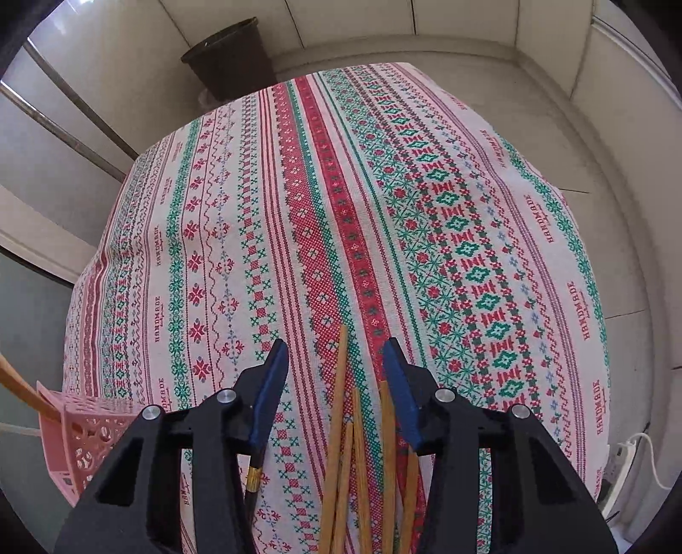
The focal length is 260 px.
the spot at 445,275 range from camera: 15 cm
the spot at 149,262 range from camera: 21 cm
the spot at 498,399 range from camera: 12 cm
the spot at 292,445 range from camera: 13 cm
